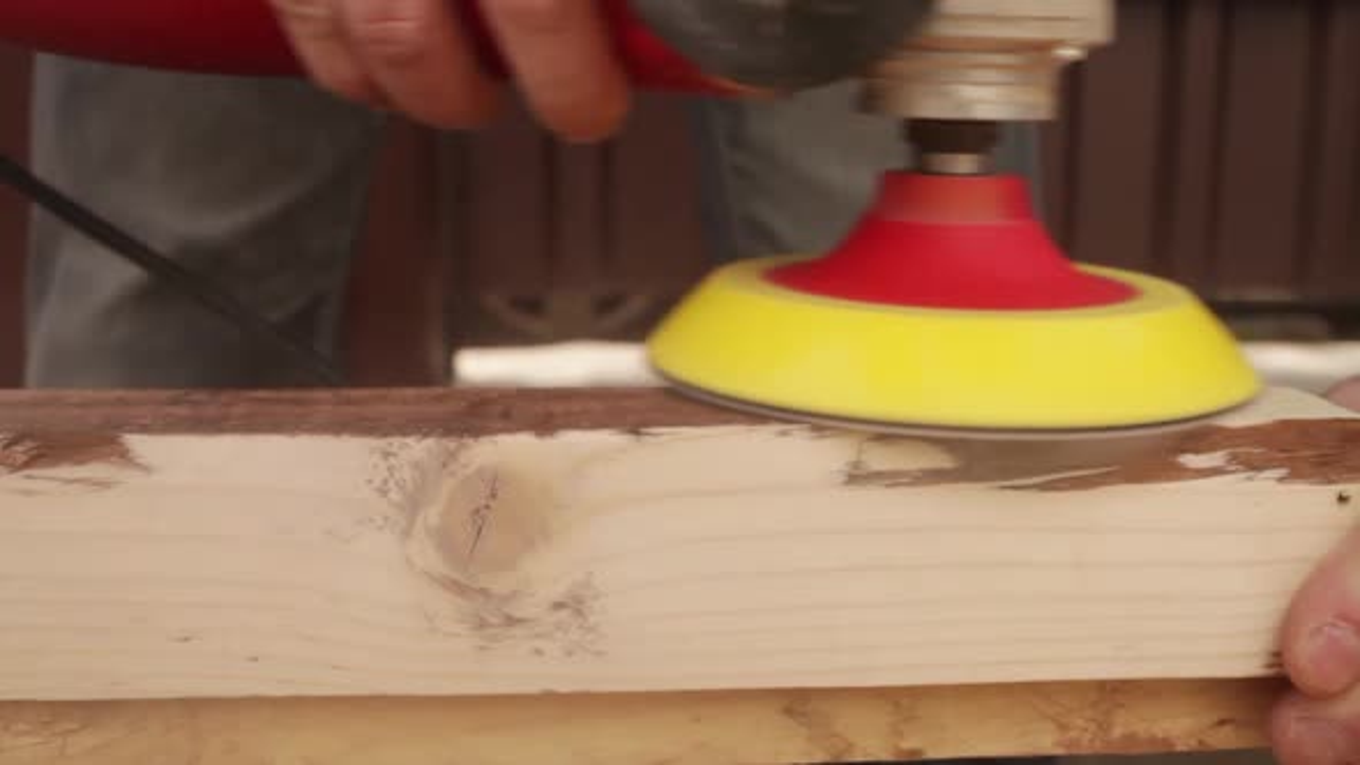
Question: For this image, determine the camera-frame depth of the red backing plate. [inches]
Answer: 19.4 inches

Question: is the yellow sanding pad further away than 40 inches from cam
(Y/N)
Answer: N

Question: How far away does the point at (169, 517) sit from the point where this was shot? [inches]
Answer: 18.4 inches

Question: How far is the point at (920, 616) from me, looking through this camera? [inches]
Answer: 18.7 inches

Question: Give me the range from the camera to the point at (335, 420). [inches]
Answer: 18.8 inches

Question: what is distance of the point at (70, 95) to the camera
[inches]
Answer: 27.9 inches

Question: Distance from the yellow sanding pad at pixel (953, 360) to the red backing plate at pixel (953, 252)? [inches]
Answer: 1.5 inches

